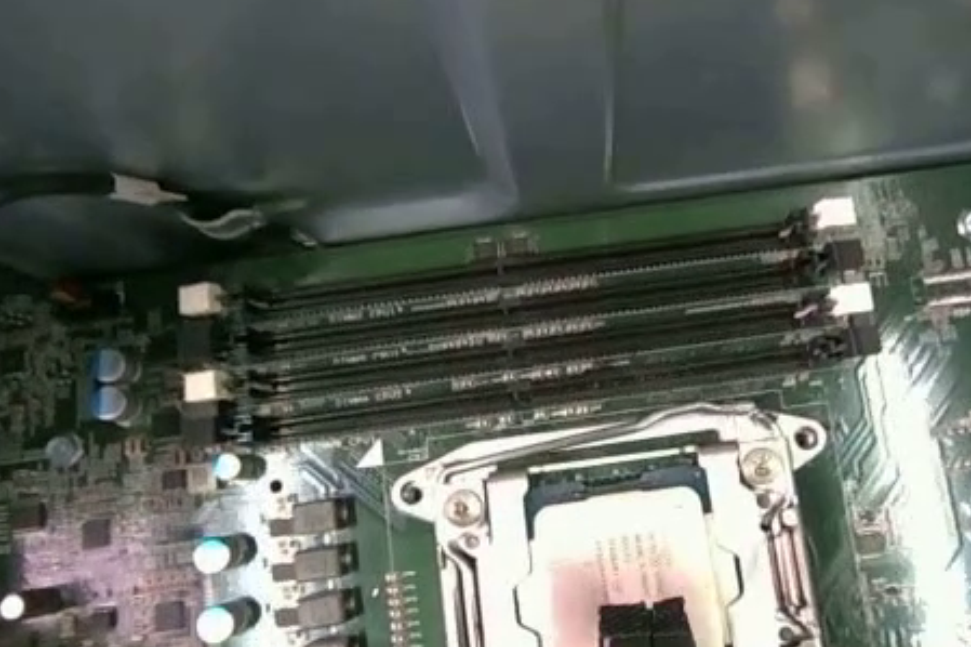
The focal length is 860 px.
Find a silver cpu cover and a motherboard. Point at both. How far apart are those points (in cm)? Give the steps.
Silver cpu cover: at (667, 505), depth ≈ 19.4 cm
Motherboard: at (247, 511), depth ≈ 20.1 cm
Difference across the image ≈ 9.8 cm
Depth difference = 20.1 - 19.4 = 0.7 cm
Total distance = √(difference across the image² + depth difference²) = √(9.8² + 0.7²) = 9.8 cm
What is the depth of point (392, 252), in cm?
21.3
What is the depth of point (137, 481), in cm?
20.2
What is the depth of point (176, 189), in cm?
17.9
